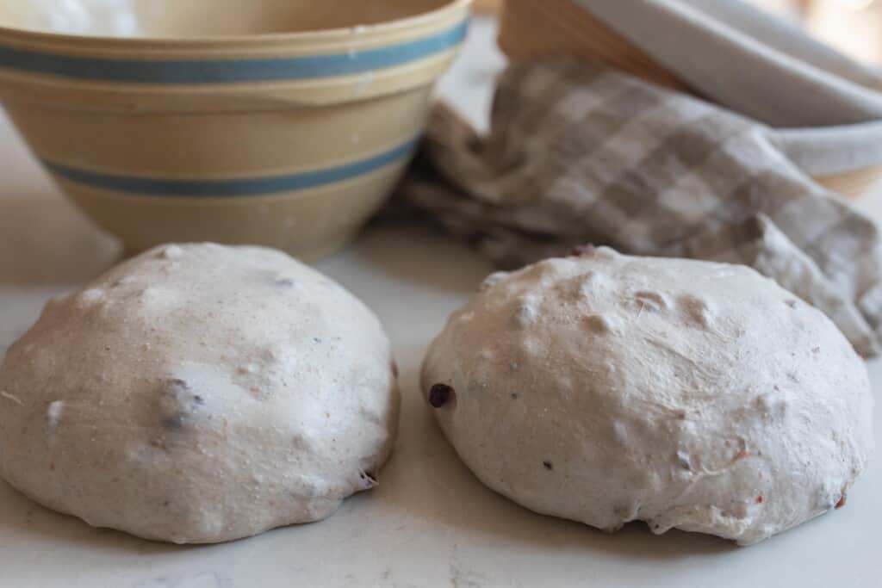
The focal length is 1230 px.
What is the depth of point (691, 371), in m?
0.518
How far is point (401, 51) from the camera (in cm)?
63.3
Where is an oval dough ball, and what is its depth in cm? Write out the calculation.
Location: (652, 396)
Edge pixels: (426, 364), (871, 428)
Apparent size = √((871 - 426)² + (428 - 364)²) = 450 px
Physical size ≈ 19.0 cm
Distance = focal length · physical size / apparent size = 1230 · 19.0 / 450 = 51.9 cm
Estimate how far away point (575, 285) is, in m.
0.552
